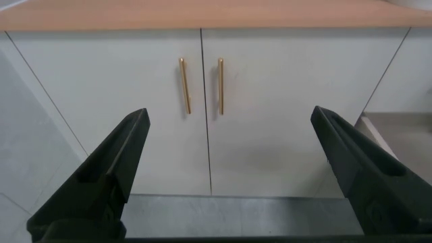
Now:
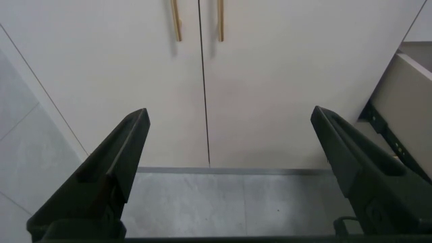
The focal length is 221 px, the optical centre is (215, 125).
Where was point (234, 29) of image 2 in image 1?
[232, 103]
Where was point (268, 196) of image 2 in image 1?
[262, 219]
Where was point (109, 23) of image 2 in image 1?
[133, 98]
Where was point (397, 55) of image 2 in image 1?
[361, 117]
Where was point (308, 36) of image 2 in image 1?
[291, 108]
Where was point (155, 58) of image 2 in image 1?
[169, 120]
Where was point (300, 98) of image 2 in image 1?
[286, 147]
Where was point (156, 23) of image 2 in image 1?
[171, 99]
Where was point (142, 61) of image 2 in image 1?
[158, 122]
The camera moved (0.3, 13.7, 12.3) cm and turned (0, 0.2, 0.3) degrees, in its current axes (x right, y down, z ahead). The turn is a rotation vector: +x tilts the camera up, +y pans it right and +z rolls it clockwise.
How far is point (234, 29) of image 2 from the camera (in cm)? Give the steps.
In image 1: (232, 103)
Lens distortion: small
With the camera's turn undone = (232, 103) rotated by (0, -0.2, -0.3) degrees = (231, 103)
Parallax in y = 103 - 29 = 74 px
Pixels from centre = 103 - 125 = -22 px
Depth = (focal length · move down - pixels from centre · move ahead) / parallax = (221 · 13.7 - (-22) · 12.3) / 74 = (3027.7 - (-270.6)) / 74 = 3298.3 / 74 = 44.6 cm
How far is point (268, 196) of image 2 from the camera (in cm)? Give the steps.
In image 1: (262, 219)
Lens distortion: small
With the camera's turn undone = (262, 219) rotated by (0, -0.2, -0.3) degrees = (262, 219)
Parallax in y = 219 - 196 = 23 px
Pixels from centre = 219 - 125 = 94 px
Depth = (focal length · move down - pixels from centre · move ahead) / parallax = (221 · 13.7 - 94 · 12.3) / 23 = (3027.7 - 1156.2) / 23 = 1871.5 / 23 = 81.4 cm
